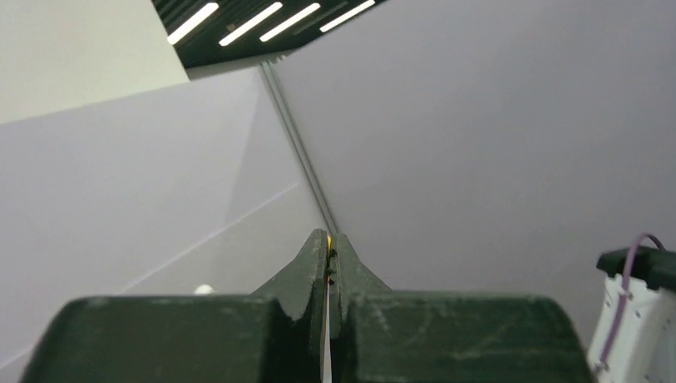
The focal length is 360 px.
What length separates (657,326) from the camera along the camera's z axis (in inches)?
17.30

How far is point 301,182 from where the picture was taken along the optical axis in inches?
44.56

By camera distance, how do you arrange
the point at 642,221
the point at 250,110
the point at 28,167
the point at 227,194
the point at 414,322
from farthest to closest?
the point at 250,110 → the point at 227,194 → the point at 642,221 → the point at 28,167 → the point at 414,322

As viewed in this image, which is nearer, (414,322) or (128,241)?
(414,322)

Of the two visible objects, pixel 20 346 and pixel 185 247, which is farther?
pixel 185 247

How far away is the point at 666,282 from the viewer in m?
0.434

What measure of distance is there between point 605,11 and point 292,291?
0.815m

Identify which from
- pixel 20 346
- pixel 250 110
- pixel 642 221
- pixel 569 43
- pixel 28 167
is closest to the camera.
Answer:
pixel 20 346

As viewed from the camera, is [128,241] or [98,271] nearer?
[98,271]

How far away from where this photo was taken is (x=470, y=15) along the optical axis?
2.479ft

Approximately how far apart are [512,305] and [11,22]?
1003mm

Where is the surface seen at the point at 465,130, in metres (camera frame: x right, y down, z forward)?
(0.298, -0.143, 0.846)

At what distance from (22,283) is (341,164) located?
2.501 ft

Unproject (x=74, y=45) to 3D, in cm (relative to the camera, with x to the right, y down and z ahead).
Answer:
(-58.4, -32.3, 77.9)

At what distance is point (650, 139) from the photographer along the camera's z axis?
673 millimetres

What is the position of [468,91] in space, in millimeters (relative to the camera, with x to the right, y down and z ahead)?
(293, -225, 810)

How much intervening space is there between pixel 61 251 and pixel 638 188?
110.5 cm

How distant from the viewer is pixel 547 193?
802mm

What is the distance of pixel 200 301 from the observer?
34 mm

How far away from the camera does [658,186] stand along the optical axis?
693 mm

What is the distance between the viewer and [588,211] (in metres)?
0.772

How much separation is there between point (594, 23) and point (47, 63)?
107.6 centimetres

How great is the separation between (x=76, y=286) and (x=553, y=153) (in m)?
0.979
